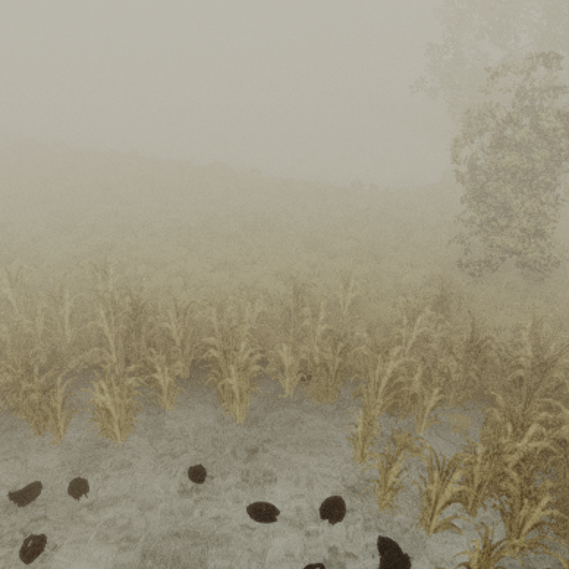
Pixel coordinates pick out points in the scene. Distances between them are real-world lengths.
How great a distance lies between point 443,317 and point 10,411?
8.49 m

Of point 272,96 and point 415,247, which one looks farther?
point 272,96

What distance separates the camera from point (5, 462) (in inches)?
297

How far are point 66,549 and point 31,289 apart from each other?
265 inches

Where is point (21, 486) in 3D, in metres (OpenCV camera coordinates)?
(-4.05, 3.07, 7.20)

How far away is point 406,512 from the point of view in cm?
725

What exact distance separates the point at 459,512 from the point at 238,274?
305 inches

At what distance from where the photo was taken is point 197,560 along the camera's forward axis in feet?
21.0

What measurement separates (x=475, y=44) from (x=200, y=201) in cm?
1432

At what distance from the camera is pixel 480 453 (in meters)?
6.65

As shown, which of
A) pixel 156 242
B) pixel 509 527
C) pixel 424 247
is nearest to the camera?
pixel 509 527

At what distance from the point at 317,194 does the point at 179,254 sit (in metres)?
8.76

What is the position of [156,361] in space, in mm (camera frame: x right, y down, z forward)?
(-2378, 1388, 8617)

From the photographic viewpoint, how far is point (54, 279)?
1253cm

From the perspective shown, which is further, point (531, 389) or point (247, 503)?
point (531, 389)

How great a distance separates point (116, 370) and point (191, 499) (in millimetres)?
3389

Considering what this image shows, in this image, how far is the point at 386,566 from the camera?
20.9 feet

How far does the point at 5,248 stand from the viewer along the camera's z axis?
538 inches

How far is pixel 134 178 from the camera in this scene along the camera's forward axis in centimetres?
2201

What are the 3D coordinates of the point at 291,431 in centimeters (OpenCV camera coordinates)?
(9, 259, 850)

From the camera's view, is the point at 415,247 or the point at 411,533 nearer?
the point at 411,533

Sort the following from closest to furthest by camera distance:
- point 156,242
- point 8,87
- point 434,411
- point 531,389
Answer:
point 531,389
point 434,411
point 156,242
point 8,87
